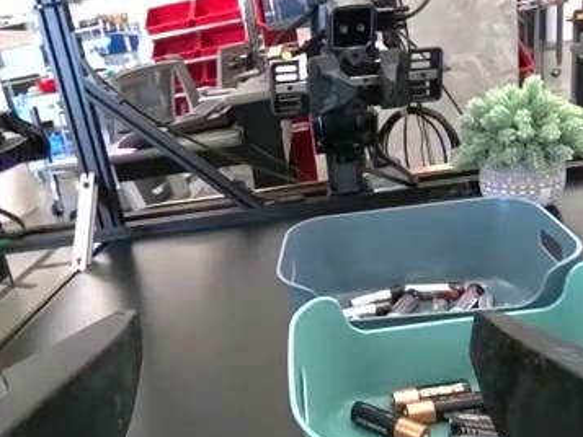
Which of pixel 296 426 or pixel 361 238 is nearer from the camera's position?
pixel 296 426

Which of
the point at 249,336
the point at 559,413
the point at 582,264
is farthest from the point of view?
the point at 249,336

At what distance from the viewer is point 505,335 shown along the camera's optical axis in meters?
0.096

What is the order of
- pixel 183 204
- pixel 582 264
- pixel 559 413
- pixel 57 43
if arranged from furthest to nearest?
pixel 183 204 > pixel 57 43 > pixel 582 264 > pixel 559 413

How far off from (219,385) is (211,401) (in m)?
0.020

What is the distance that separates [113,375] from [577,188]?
2.406 feet

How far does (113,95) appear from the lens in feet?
2.320

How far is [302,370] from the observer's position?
0.984ft

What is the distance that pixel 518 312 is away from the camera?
0.340 metres

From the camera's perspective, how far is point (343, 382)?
0.342 metres

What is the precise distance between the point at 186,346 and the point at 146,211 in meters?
0.397

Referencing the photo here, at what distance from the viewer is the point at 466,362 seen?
0.346 metres

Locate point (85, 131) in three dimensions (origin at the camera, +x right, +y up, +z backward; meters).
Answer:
(-0.277, 0.117, -0.697)

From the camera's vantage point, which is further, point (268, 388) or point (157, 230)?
point (157, 230)

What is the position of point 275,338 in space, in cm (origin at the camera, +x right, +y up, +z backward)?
(-1.5, -10.2, -44.6)

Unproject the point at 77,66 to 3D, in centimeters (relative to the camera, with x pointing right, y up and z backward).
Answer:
(-28.2, 20.1, -68.4)

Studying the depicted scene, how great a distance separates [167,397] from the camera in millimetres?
382

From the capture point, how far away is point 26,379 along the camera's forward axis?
71mm

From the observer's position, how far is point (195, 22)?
3.621 metres

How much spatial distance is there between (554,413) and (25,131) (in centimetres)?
100.0

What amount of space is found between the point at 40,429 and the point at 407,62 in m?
0.536

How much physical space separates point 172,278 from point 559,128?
461 mm

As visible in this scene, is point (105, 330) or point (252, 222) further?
point (252, 222)
